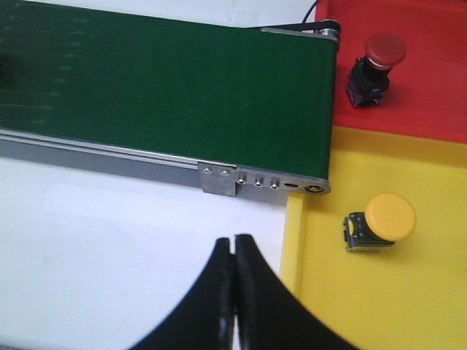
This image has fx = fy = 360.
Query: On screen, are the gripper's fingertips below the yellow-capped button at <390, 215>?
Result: Yes.
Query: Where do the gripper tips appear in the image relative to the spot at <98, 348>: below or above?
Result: The gripper tips appear above the spot at <98, 348> in the image.
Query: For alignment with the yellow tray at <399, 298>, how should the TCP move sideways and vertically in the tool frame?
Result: Jog 0.146 m to the right and 0.153 m down.
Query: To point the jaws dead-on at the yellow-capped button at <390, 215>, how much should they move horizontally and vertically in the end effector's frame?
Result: The in-plane displacement from the gripper axis to the yellow-capped button at <390, 215> amounts to 0.117 m to the right and 0.061 m down.
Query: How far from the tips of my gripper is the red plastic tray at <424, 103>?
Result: 0.375 m from the fingertips.
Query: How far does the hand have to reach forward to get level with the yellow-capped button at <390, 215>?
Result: Approx. 0.148 m.
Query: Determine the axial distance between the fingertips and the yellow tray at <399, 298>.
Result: 0.165 m forward.
